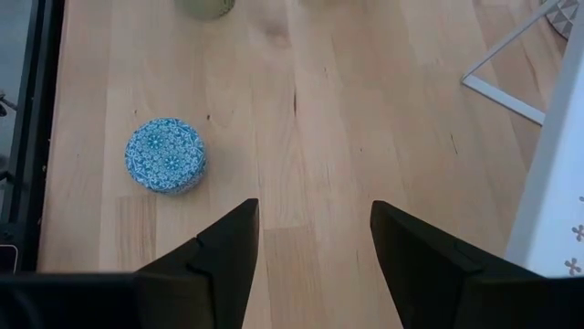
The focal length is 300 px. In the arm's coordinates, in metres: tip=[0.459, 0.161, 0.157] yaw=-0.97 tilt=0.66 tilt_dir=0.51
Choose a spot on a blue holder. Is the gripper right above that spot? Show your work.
Blue holder: at (164, 154)
Spot straight below the gripper: (289, 238)
Error right in the image ≈ -0.104 m
Error up in the image ≈ 0.061 m
Image right, in the arm's axes = (cos(yaw), sin(yaw)) = (cos(-0.97), sin(-0.97)) = (0.565, -0.825)
Image up, in the arm's axes = (-sin(yaw), cos(yaw)) = (0.825, 0.565)
Move = error right × image right + error up × image up = -0.104 × (0.565, -0.825) + 0.061 × (0.825, 0.565) = (-0.008, 0.120) m
Target = tip + move = (0.459, 0.161) + (-0.008, 0.120) = (0.451, 0.281) m
Distance to move = √((-0.008)² + 0.120²) = 0.120 m
Lined up (within 0.02 m)? 0.120 ≥ 0.02, so no
